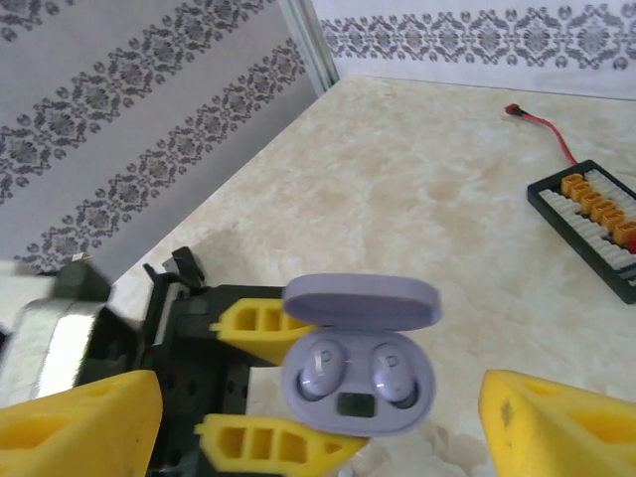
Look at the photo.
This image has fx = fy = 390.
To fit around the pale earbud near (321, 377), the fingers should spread 15 mm.
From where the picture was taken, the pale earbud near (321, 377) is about 146 mm away.
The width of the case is 55 mm.
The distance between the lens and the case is 144 mm.
